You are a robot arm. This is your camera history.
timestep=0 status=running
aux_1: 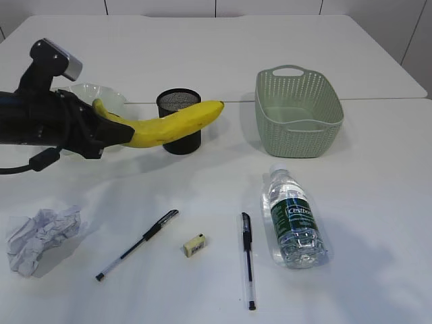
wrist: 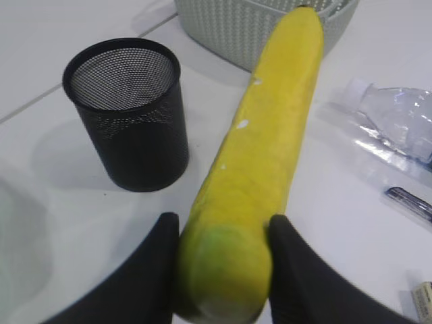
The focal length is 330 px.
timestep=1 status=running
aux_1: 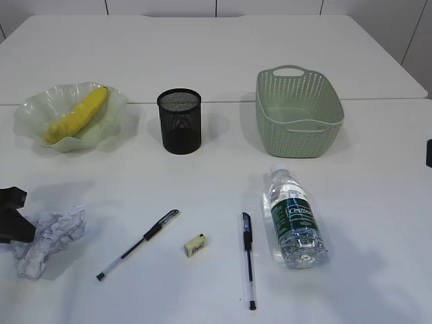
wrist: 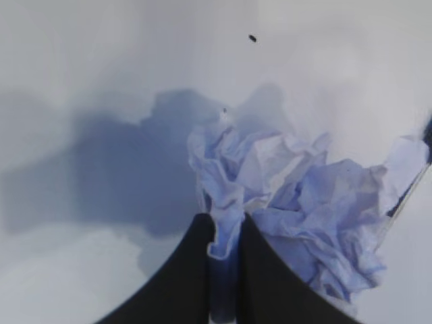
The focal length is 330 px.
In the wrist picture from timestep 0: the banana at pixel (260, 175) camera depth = 4.8 inches
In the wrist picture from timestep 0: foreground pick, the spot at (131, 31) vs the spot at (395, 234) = the spot at (395, 234)
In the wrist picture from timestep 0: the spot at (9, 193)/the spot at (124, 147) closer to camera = the spot at (124, 147)
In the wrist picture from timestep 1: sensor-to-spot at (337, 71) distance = 7.0 inches
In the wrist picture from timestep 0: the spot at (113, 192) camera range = 11.6 inches
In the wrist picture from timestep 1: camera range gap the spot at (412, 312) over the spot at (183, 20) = 3.7 inches
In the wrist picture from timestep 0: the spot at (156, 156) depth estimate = 10.4 inches
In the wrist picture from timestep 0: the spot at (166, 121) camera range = 9.6 inches
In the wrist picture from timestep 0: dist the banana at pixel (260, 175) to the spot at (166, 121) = 5.3 inches
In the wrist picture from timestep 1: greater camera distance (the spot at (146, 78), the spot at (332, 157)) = the spot at (332, 157)
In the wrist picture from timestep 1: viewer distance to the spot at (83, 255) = 5.3 inches
